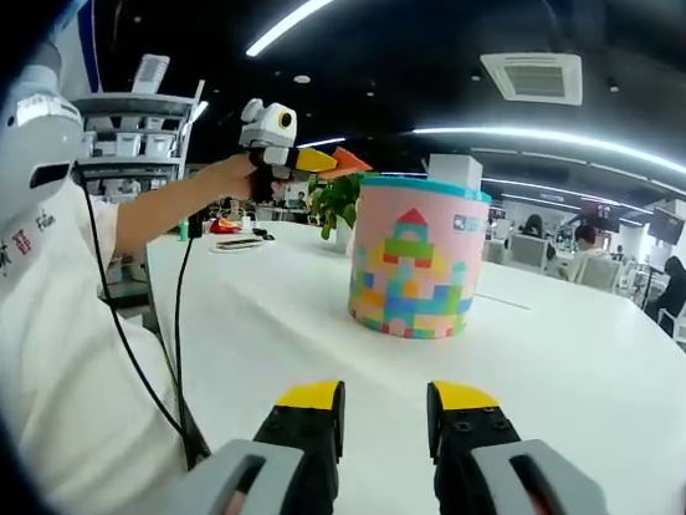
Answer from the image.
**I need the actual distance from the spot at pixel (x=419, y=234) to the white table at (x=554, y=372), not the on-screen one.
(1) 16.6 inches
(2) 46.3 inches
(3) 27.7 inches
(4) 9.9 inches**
4

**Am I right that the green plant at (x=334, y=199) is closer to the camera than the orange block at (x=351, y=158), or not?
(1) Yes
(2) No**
2

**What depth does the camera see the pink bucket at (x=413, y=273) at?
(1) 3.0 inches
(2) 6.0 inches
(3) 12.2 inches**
3

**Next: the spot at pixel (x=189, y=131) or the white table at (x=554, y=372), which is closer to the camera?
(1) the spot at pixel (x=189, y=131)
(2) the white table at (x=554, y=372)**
2

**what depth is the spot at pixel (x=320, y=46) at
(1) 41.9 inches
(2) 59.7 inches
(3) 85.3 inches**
3

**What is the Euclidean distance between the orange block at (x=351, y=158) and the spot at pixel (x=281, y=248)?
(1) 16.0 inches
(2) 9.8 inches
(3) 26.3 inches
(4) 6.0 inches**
3

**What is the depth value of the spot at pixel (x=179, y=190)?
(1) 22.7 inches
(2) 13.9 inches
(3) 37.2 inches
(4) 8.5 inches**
2

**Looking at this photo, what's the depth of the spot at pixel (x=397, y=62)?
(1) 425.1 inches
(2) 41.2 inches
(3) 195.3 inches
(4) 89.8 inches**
4

